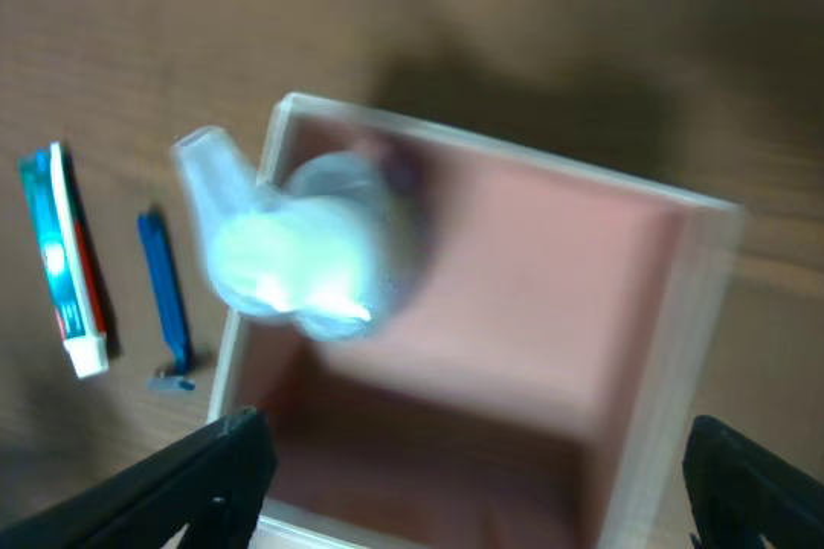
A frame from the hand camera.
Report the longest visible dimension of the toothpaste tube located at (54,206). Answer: 14.8 cm.
